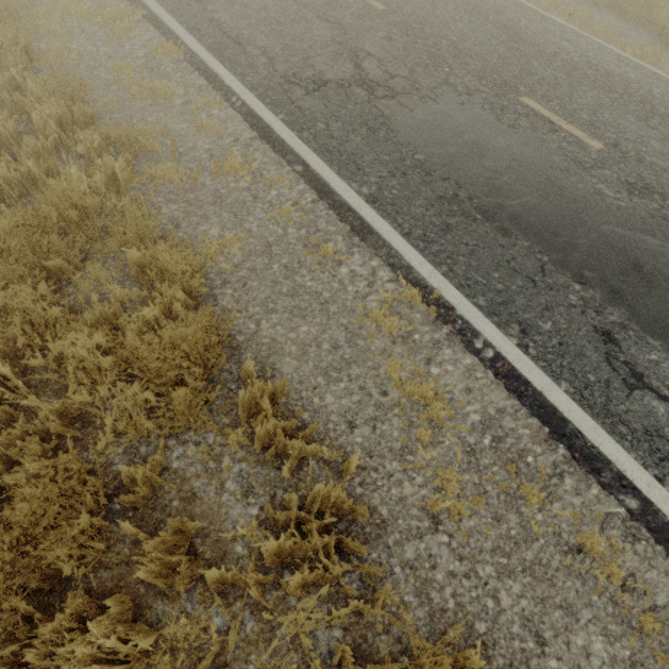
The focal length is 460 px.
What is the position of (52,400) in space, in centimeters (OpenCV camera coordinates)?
(-212, 51, 348)

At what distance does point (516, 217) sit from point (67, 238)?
470cm

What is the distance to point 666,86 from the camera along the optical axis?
8412mm

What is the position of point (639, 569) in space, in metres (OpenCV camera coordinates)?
(2.24, 1.73, 3.21)

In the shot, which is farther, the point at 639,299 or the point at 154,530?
the point at 639,299

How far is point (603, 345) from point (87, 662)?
4.72 metres

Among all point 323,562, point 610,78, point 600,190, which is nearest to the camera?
point 323,562

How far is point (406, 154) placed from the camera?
242 inches

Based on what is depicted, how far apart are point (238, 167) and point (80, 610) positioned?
486 centimetres

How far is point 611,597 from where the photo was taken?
309cm

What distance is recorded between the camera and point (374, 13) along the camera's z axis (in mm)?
8891

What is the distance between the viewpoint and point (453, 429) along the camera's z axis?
152 inches

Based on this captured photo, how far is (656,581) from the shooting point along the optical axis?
10.4ft

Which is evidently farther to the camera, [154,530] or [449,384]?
[449,384]

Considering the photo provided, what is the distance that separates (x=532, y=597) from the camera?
9.99 feet

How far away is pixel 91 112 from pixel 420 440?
18.8 ft

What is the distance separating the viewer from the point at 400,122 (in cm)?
661

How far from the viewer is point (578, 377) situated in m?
4.12

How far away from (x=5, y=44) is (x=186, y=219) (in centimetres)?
417

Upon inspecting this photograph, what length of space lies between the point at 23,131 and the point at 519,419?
21.9 ft

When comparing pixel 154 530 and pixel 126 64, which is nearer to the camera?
pixel 154 530

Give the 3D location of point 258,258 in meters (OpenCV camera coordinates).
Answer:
(-0.80, -0.77, 5.00)

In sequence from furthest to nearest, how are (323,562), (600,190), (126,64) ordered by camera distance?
1. (126,64)
2. (600,190)
3. (323,562)
